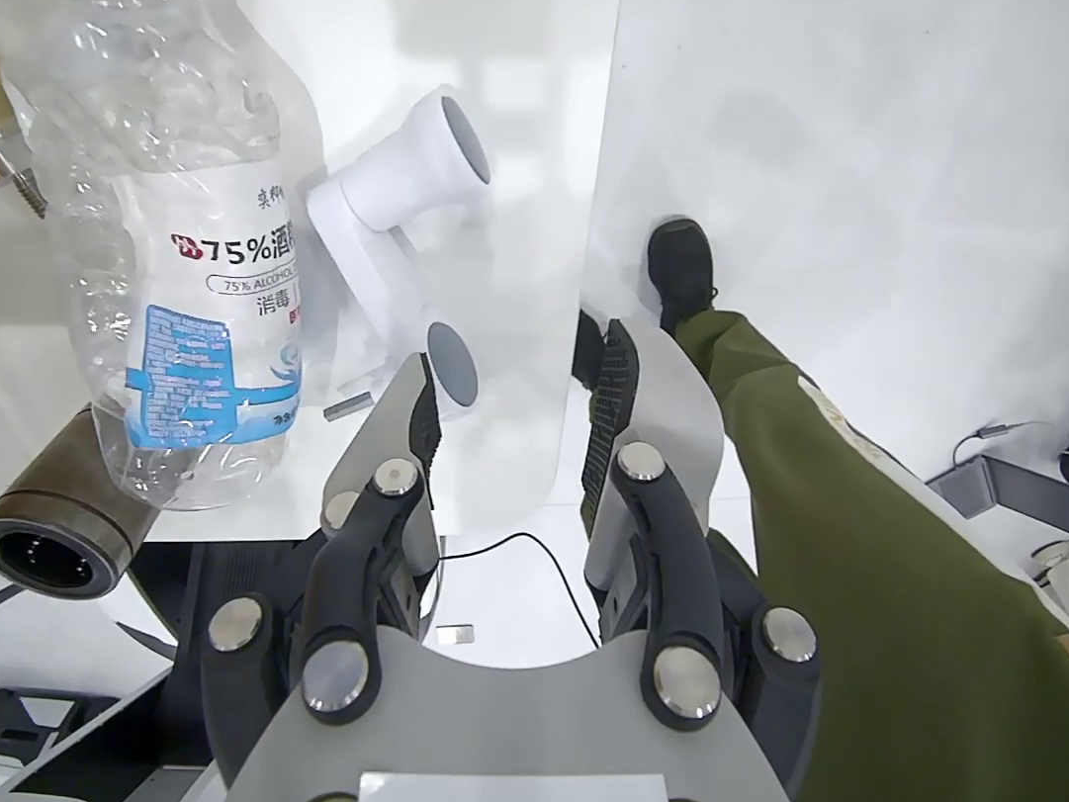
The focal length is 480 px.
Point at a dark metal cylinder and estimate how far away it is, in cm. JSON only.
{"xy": [55, 519], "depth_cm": 15.9}
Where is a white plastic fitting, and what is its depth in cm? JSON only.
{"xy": [400, 191], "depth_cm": 14.2}
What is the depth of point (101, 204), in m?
0.127
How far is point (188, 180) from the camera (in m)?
0.115
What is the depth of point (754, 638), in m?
0.068
